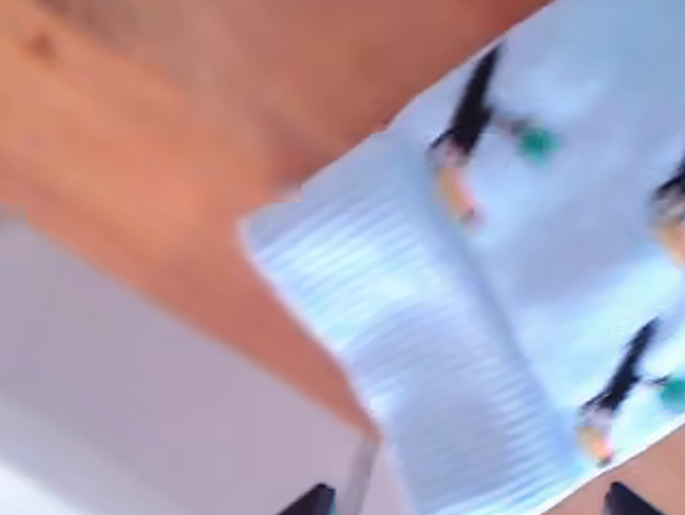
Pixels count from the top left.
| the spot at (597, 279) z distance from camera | 0.167 m |
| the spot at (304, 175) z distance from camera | 0.192 m |
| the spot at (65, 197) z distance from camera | 0.206 m |
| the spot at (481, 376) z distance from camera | 0.180 m |
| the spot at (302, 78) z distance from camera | 0.185 m |
